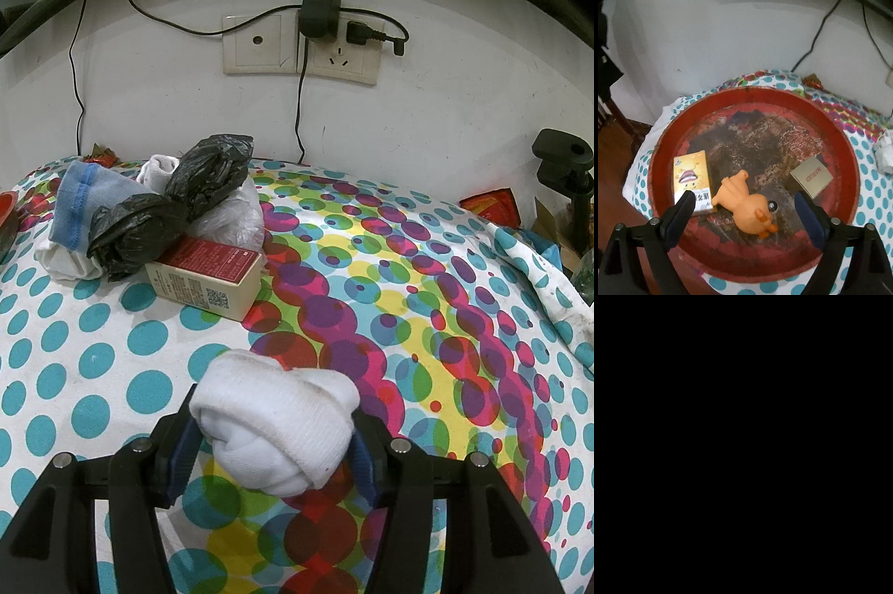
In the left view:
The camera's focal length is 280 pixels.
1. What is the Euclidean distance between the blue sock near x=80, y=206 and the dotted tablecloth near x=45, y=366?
10.0 centimeters.
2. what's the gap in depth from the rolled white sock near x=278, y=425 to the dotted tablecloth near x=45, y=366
4.0 centimeters.
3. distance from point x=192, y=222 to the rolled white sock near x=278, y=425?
12.5 centimeters.
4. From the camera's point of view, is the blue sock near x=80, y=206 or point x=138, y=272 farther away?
Point x=138, y=272.
